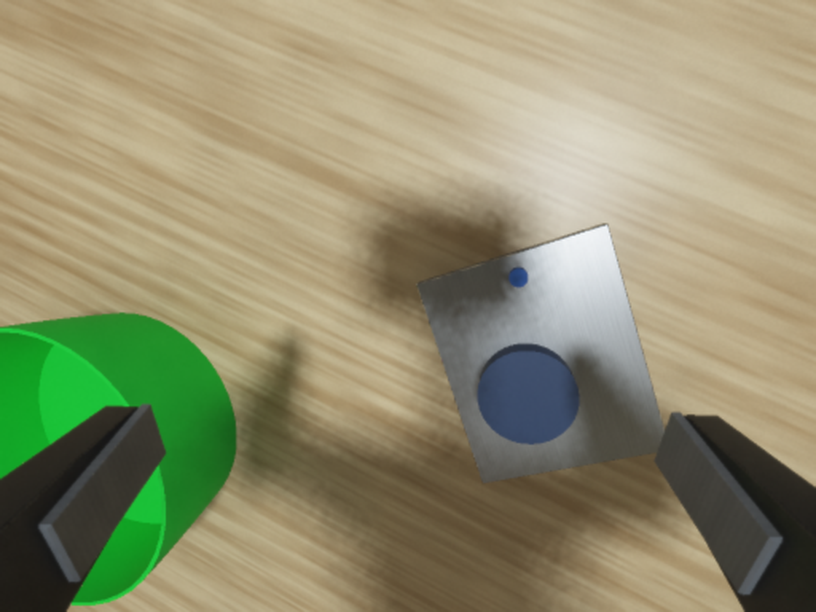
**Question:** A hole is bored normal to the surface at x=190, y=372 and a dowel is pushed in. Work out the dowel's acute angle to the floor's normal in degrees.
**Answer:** Roughly 83°.

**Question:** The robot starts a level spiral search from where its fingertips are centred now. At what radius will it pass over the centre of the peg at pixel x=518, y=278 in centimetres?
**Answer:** Roughly 3 cm.

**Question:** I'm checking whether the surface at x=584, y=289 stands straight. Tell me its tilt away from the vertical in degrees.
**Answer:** Roughly 90°.

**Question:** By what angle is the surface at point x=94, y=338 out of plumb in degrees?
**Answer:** Roughly 4°.

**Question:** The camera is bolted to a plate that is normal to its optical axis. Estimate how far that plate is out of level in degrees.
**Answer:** Roughly 17°.

